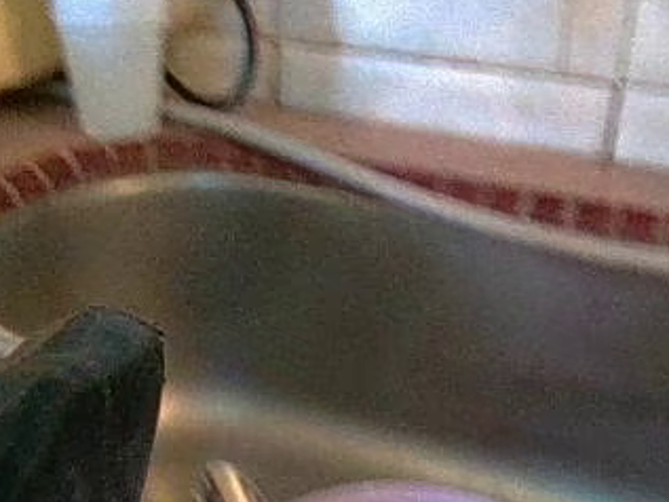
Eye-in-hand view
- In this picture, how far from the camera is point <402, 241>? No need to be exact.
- It's about 15 in away.
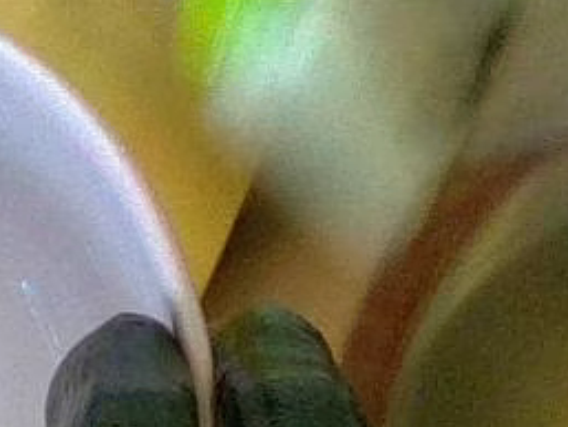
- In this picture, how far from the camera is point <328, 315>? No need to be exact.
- It's about 10 in away.
